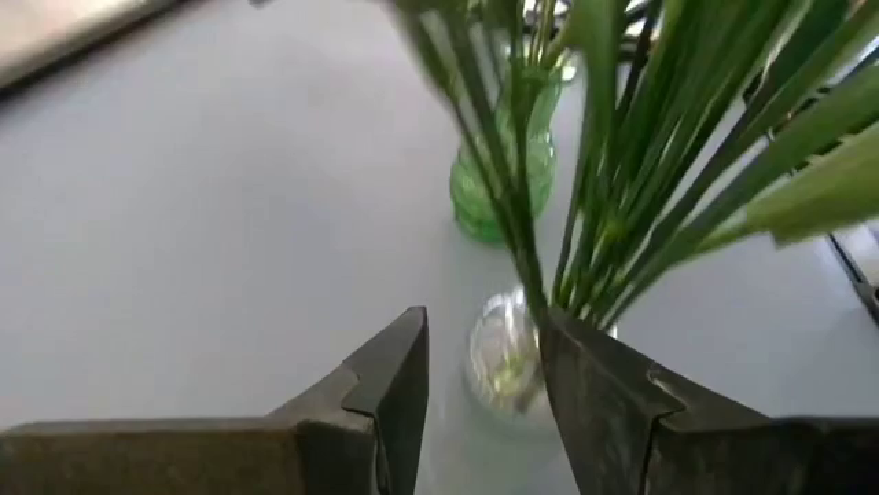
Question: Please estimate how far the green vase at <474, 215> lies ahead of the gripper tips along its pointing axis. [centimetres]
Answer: About 20.9 cm

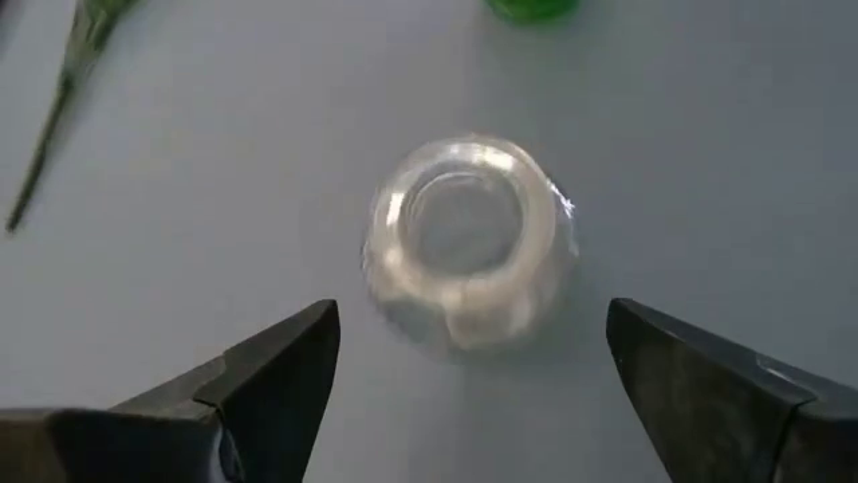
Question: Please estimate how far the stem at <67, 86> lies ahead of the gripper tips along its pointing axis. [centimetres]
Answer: About 20.3 cm

